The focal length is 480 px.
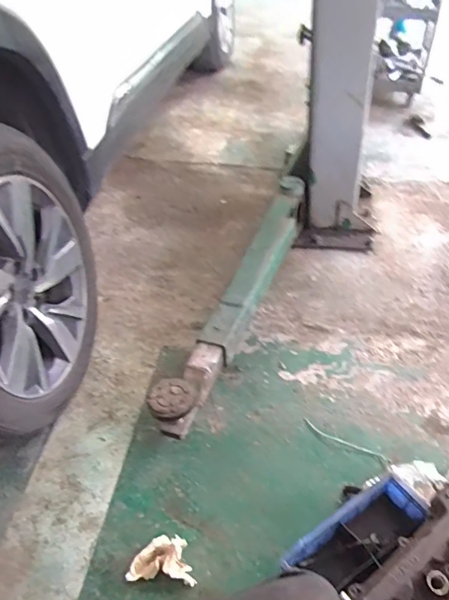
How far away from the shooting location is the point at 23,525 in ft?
3.523

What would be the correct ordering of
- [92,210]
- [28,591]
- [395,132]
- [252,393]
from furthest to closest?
[395,132] > [92,210] > [252,393] > [28,591]

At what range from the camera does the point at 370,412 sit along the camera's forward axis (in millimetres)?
1205

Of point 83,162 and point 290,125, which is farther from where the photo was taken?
point 290,125

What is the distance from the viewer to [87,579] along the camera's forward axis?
0.944 meters

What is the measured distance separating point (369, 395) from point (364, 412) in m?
0.060

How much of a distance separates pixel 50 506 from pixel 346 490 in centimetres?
70.1

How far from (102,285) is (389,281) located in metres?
0.969

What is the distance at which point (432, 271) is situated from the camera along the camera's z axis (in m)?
1.691

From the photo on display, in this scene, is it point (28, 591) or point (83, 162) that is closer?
point (28, 591)

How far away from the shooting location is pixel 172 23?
2267 millimetres

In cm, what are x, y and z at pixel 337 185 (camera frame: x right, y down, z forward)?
(41.3, -39.3, 177.4)

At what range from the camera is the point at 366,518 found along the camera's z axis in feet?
3.291

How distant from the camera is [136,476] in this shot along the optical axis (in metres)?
1.128

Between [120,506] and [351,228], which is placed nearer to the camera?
[120,506]

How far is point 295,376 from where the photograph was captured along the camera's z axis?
1328mm

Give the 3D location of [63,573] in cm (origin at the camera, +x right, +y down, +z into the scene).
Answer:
(-34.5, 58.2, 97.3)

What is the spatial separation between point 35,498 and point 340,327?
96.4cm

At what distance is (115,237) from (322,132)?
2.712 feet

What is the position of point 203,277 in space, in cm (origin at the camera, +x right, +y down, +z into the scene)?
(-6.6, -6.3, 171.0)

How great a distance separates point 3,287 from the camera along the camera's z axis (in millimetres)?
1089

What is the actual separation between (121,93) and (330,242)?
2.664ft

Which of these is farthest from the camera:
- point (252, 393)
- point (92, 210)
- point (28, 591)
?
point (92, 210)
